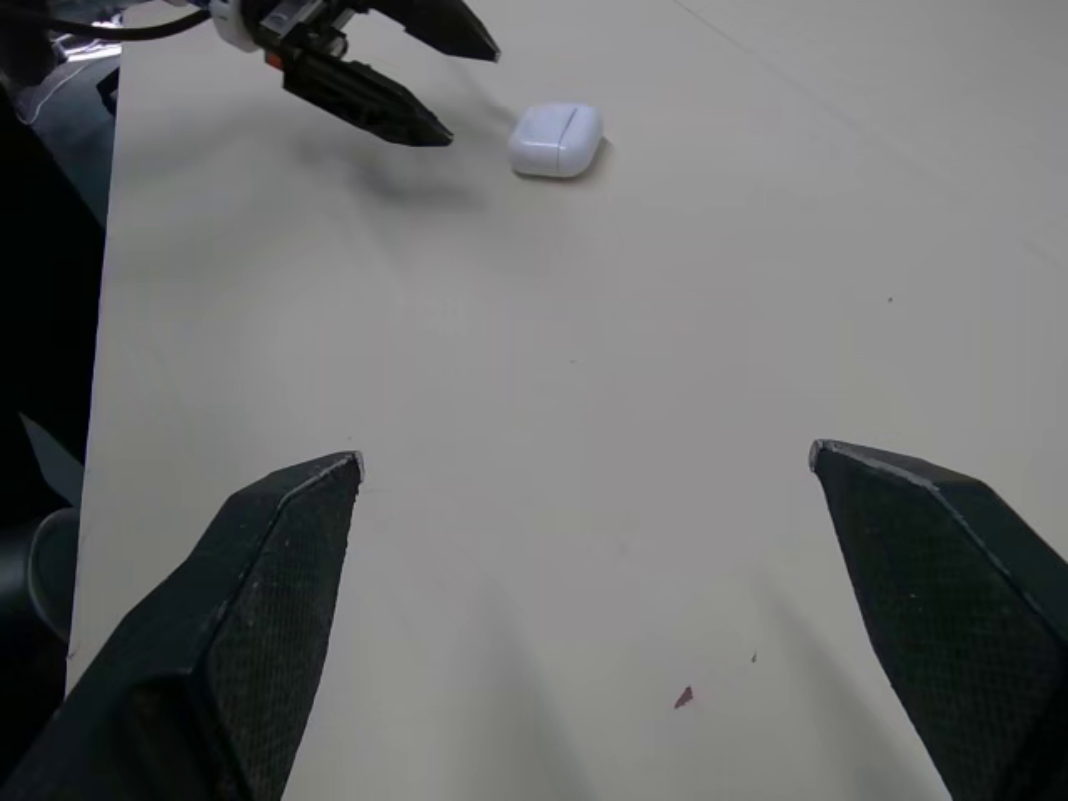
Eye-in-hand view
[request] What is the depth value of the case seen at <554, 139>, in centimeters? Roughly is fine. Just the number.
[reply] 32
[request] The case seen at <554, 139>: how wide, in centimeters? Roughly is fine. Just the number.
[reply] 5
